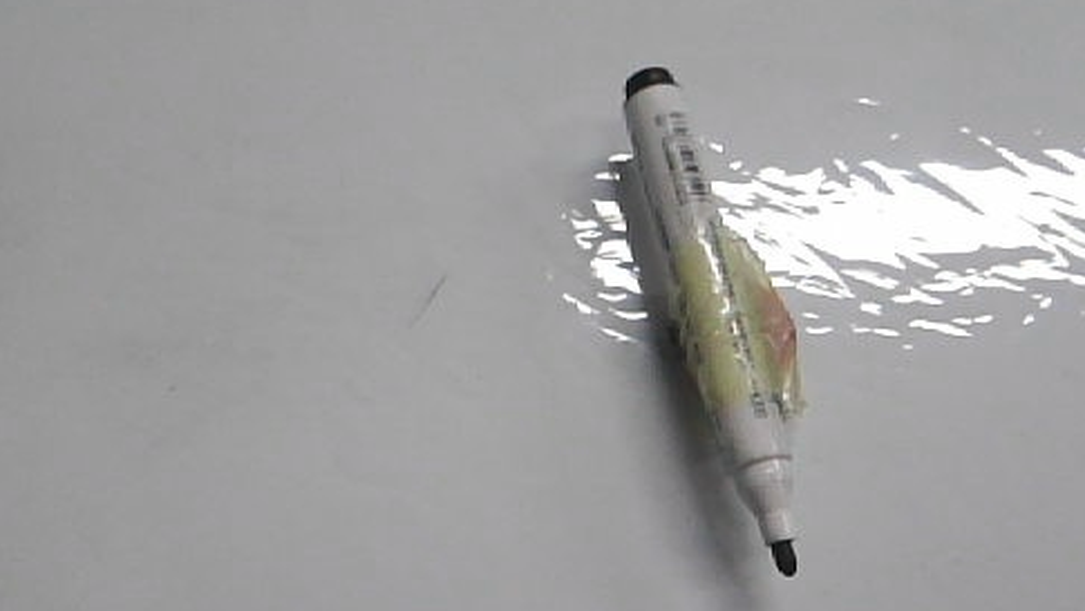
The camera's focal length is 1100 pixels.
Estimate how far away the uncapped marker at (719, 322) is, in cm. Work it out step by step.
True size ≈ 2.8 cm
Opposite edges: (676, 342), (780, 294)
Size in pixels = √((780 - 676)² + (342 - 294)²) = 115 px
Distance from the camera = focal length · true size / size in pixels = 1100 · 2.8 / 115 = 26.8 cm
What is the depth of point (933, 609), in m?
0.263
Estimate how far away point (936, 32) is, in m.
0.314
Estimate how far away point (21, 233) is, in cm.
28.2
